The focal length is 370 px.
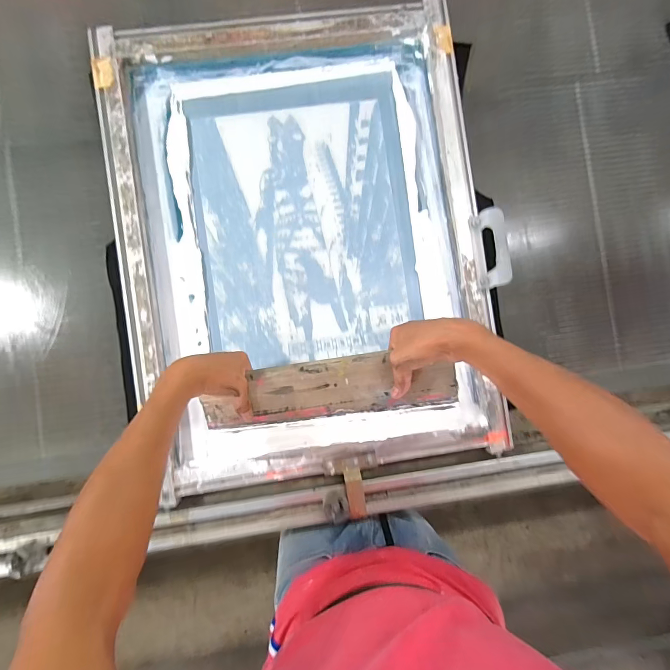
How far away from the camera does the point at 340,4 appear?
24.48 inches

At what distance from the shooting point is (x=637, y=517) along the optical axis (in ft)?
0.971

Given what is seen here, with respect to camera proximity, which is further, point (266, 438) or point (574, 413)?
point (266, 438)

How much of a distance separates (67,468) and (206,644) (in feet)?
3.428

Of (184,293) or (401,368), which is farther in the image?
(184,293)

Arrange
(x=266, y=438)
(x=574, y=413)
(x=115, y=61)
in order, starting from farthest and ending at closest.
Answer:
(x=115, y=61)
(x=266, y=438)
(x=574, y=413)

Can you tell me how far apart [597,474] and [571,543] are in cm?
131.2

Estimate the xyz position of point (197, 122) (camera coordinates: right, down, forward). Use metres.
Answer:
(-0.221, -0.342, 0.594)

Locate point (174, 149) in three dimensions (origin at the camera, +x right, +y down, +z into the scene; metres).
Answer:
(-0.256, -0.295, 0.588)

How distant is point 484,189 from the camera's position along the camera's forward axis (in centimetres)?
63.4

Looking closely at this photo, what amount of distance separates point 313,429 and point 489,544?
1.142 metres

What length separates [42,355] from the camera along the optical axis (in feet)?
1.879

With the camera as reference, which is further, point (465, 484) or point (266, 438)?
point (465, 484)

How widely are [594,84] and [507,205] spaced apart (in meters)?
0.251

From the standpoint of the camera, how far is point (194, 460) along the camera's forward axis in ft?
1.866

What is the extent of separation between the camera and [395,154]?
61.2 cm

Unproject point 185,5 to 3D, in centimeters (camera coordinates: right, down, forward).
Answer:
(-24.6, -54.3, 60.9)

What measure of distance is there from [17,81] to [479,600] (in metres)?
1.026

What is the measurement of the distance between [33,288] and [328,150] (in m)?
0.516

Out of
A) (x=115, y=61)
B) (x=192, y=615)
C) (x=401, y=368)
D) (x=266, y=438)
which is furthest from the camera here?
(x=192, y=615)

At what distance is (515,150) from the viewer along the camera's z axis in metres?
0.640

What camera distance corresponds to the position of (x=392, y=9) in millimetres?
592

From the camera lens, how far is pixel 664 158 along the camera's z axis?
62.9 centimetres
